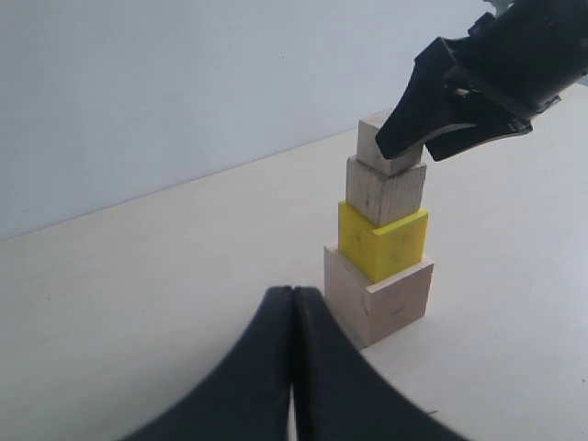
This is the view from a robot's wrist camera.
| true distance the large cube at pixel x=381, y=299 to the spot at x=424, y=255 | 63 millimeters |
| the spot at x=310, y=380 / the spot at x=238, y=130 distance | 609 millimeters |
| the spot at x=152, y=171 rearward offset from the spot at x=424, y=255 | 204 millimeters |
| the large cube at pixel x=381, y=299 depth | 397 millimeters |
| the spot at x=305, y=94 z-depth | 691 millimeters |
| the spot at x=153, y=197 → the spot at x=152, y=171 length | 38 millimeters |
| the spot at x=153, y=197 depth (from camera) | 635 millimeters |
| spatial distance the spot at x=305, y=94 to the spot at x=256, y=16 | 144 millimeters |
